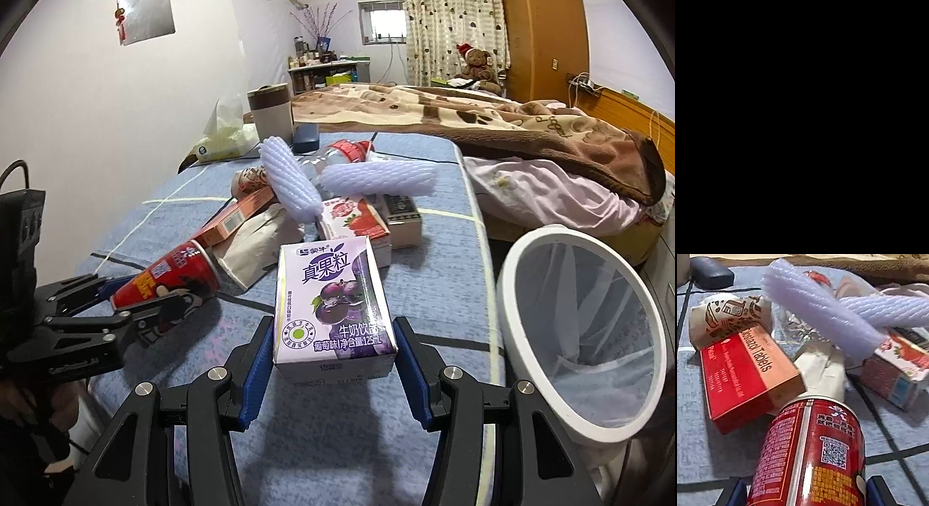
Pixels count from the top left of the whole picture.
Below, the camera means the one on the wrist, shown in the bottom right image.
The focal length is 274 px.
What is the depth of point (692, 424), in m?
0.19
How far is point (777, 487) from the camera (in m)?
0.10
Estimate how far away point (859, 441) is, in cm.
12.5
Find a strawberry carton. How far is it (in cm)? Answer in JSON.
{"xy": [899, 366], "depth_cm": 22.0}
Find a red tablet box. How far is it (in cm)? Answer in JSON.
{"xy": [744, 375], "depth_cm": 17.4}
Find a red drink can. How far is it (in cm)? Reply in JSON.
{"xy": [810, 478], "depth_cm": 9.7}
